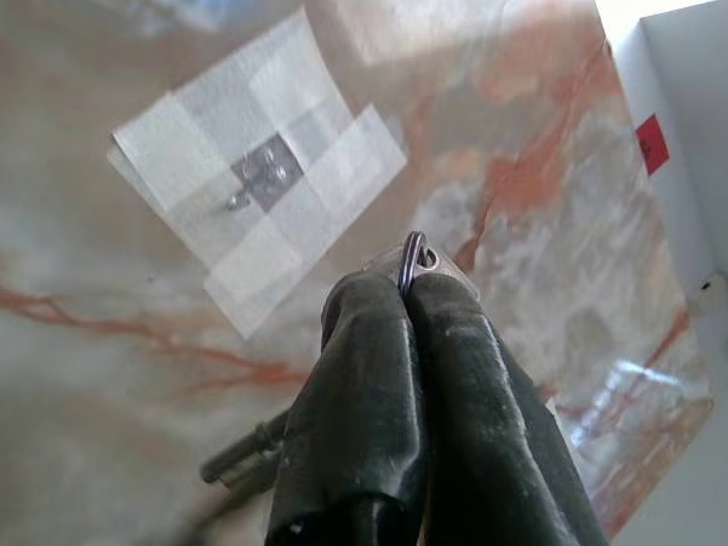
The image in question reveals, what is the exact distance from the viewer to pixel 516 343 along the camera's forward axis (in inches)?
14.36

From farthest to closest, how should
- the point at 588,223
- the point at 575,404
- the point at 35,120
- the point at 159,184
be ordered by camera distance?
the point at 575,404 > the point at 588,223 > the point at 159,184 > the point at 35,120

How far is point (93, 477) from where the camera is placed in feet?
0.726

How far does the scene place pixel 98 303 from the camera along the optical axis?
0.203 meters

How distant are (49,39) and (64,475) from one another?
17.7 cm

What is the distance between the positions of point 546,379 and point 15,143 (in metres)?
0.375

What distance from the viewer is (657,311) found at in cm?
46.9

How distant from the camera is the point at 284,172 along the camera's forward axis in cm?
23.1

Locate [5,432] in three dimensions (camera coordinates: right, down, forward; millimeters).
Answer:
(-144, 64, 197)

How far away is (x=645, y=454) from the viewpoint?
0.535m

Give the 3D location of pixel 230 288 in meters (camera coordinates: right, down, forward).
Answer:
(-0.063, 0.007, 0.232)

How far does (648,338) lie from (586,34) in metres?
0.296

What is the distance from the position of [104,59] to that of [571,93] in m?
0.278

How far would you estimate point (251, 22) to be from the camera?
0.205 metres

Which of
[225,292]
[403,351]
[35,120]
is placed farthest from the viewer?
[225,292]

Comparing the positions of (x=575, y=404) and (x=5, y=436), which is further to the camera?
(x=575, y=404)

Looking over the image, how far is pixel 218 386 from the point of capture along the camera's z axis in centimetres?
24.2

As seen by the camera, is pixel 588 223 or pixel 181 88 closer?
pixel 181 88

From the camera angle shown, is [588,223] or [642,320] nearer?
[588,223]

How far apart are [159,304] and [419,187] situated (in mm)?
149

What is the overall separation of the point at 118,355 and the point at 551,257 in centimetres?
28.8

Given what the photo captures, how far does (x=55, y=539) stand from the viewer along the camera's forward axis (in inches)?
8.65

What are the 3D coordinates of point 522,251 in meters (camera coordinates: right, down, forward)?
(0.109, -0.015, 0.340)
